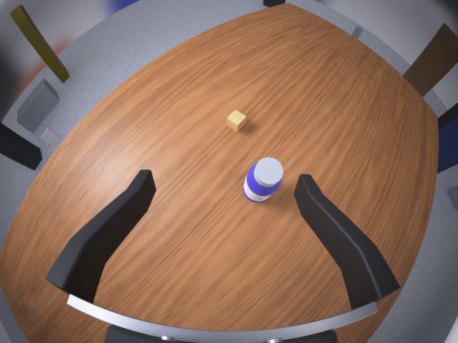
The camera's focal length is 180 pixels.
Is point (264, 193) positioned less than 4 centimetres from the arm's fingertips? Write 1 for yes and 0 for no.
0

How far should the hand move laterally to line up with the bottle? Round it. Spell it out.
right four centimetres

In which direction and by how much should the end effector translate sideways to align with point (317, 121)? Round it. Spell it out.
right seventeen centimetres

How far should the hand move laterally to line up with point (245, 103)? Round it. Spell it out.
right three centimetres

